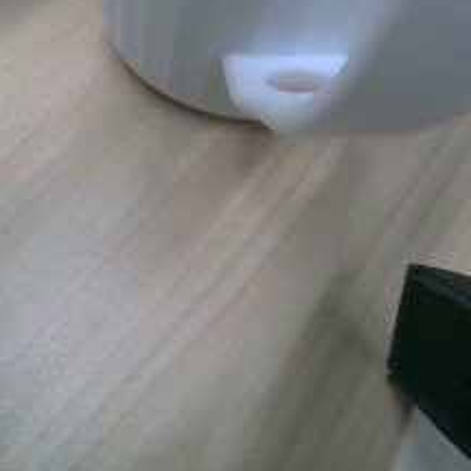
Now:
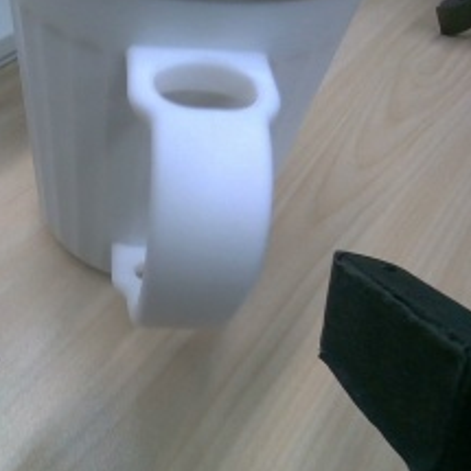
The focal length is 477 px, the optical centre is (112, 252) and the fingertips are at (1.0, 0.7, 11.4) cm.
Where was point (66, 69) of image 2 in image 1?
out of view
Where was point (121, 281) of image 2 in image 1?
[248, 97]
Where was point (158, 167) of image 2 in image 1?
out of view
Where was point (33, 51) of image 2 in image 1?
out of view
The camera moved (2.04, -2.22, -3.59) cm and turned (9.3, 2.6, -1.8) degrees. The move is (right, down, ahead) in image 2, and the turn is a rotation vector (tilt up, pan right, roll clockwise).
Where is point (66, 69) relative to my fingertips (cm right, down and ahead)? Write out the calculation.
Same point in image 1: out of view, so can't triangulate
Estimated depth ≈ 10.3 cm
Right of the camera = (x − centre x) × depth / focal length = (66 − 112) × 10.3 / 477 = -1.0 cm
Down from the camera = (y − centre y) × depth / focal length = (69 − 252) × 10.3 / 477 = -4.0 cm
From the fingertips = (right, down, depth) − fingertips = (-1.0, -4.0, 10.3) − (1.0, 0.7, 11.4) = (-2.0, -4.7, -1.1) cm
Between the fingers? no
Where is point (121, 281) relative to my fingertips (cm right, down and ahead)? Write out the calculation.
Same point in image 1: (248, 97)
Lens distortion: small
Corrected for the turn = (248, 97) rotated by (-9.3, -2.6, 1.8) degrees = (224, 184)
Shift in x = 224 − 121 = 103 px
Pixels from centre = 224 − 112 = 112 px
Depth = (focal length × move right − pixels from centre × move ahead) / shift = (477 × 2.04 − 112 × (-3.59)) / 103 = (973.08 − (-402.08)) / 103 = 1375.16 / 103 = 13.4 cm
Right of the camera = (x − centre x) × depth / focal length = (121 − 112) × 13.4 / 477 = 0.3 cm
Down from the camera = (y − centre y) × depth / focal length = (281 − 252) × 13.4 / 477 = 0.8 cm
From the fingertips = (right, down, depth) − fingertips = (0.3, 0.8, 13.4) − (1.0, 0.7, 11.4) = (-0.7, 0.1, 2.0) cm
Between the fingers? no
